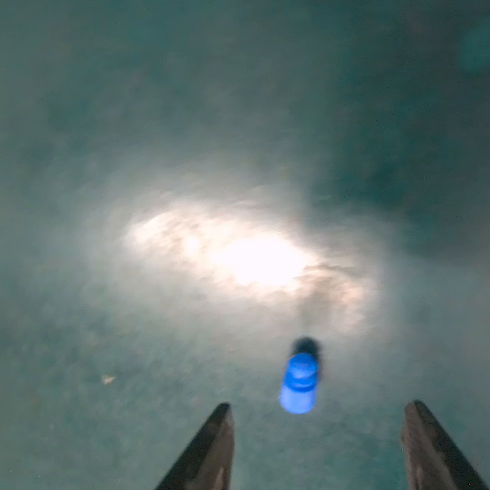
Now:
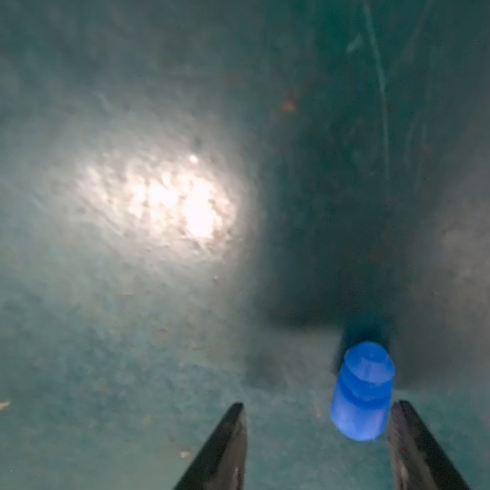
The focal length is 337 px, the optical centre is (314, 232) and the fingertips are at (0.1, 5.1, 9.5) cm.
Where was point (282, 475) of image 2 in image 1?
[280, 458]
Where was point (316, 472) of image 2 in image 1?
[304, 457]
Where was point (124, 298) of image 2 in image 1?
[195, 316]
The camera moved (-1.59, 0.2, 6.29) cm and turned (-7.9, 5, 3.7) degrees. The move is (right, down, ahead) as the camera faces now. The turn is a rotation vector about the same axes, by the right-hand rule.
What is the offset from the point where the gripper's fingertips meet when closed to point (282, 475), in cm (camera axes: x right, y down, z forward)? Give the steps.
Match in image 1: (280, 458)
Lens distortion: small
Without the rotation = (280, 458) rotated by (7.9, -5, -3.7) degrees = (266, 400)
Shift in y = 400 - 475 = -75 px
Pixels from centre = 400 - 232 = 168 px
Depth = (focal length · move down - pixels from centre · move ahead) / shift = (337 · 0.2 - 168 · 6.29) / (-75) = (67.4 - 1056.72) / (-75) = -989.32 / (-75) = 13.2 cm
Right of the camera ≈ -1.3 cm
Down from the camera ≈ 8.9 cm
From the fingertips = (right, down, depth) - fingertips = (-1.3, 8.9, 13.2) - (0.1, 5.1, 9.5) = (-1.4, 3.8, 3.7) cm
Is that point where the fingertips would close? no
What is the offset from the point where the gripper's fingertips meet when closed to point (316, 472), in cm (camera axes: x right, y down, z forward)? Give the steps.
Match in image 1: (304, 457)
Lens distortion: small
Without the rotation = (304, 457) rotated by (7.9, -5, -3.7) degrees = (288, 397)
Shift in y = 397 - 472 = -75 px
Pixels from centre = 397 - 232 = 165 px
Depth = (focal length · move down - pixels from centre · move ahead) / shift = (337 · 0.2 - 165 · 6.29) / (-75) = (67.4 - 1037.85) / (-75) = -970.45 / (-75) = 12.9 cm
Right of the camera ≈ 0.1 cm
Down from the camera ≈ 8.5 cm
From the fingertips = (right, down, depth) - fingertips = (0.1, 8.5, 12.9) - (0.1, 5.1, 9.5) = (0.0, 3.4, 3.4) cm
Is that point where the fingertips would close? no
